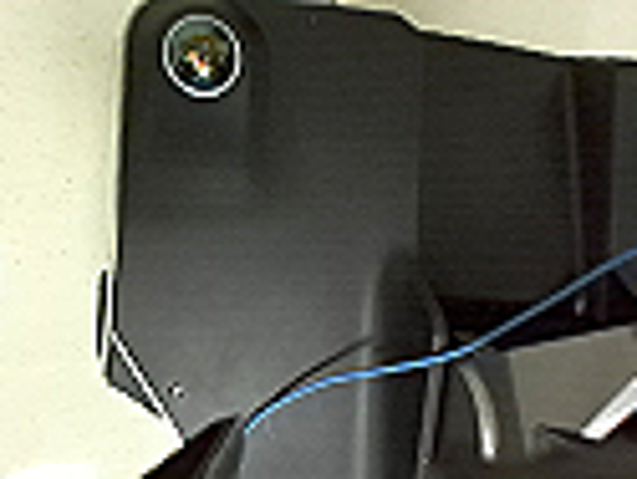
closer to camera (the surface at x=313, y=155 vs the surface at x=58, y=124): the surface at x=313, y=155
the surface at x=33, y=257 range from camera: 57.5 cm
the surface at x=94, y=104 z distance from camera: 57.2 cm
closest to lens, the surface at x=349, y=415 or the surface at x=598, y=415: the surface at x=598, y=415
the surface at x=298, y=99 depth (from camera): 34.4 cm
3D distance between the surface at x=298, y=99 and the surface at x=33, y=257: 43.5 cm
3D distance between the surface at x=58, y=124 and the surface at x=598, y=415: 62.1 cm
